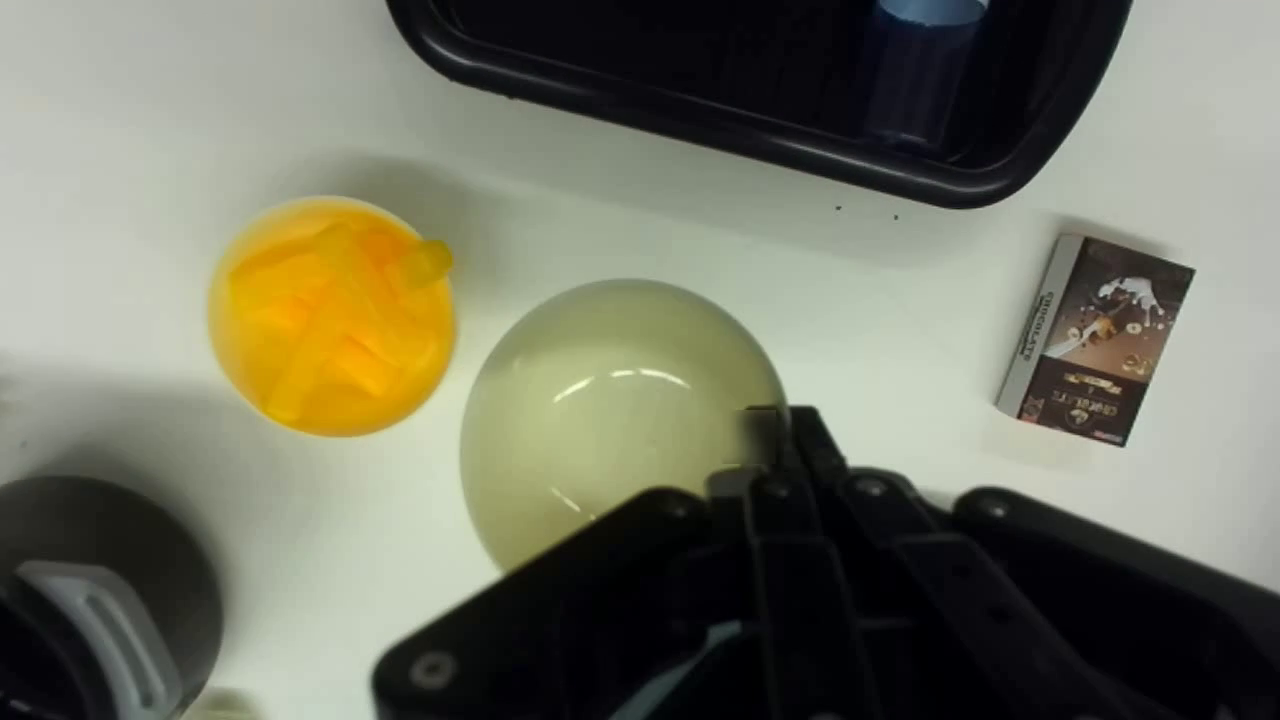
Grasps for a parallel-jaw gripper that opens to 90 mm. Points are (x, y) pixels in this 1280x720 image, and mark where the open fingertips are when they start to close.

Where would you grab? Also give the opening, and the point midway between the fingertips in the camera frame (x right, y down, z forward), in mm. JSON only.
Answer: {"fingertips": [[995, 305], [1164, 363]], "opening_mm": 81, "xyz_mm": [183, -11, 305]}

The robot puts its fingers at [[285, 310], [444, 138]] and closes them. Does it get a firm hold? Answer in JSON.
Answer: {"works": false, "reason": "finger_hits_object"}

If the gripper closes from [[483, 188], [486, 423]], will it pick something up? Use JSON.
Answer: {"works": false, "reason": "slips"}

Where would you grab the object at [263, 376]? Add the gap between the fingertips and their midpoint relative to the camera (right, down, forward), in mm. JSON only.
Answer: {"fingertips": [[341, 182], [424, 411]], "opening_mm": 90, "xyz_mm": [-96, -23, 276]}

